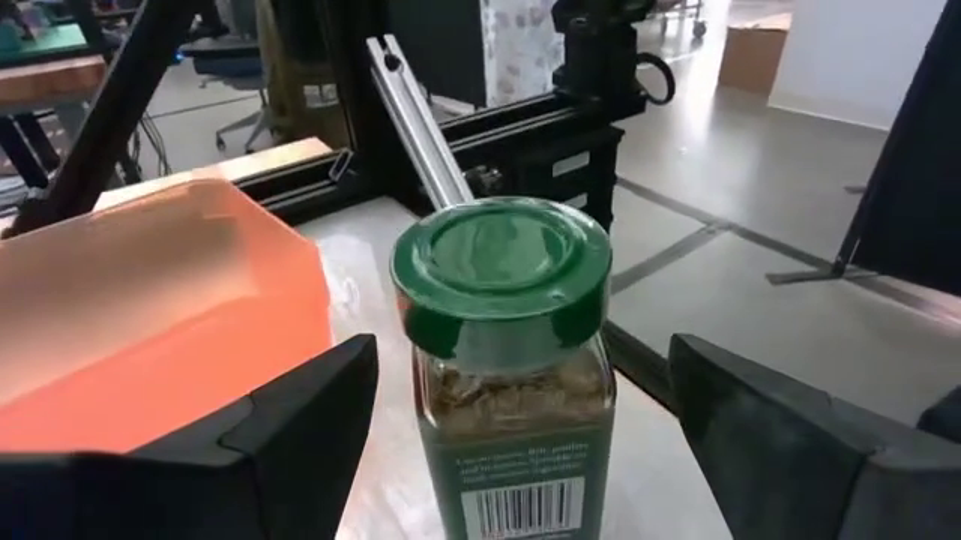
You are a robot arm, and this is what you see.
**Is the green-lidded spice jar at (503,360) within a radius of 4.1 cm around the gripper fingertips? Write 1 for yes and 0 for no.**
1

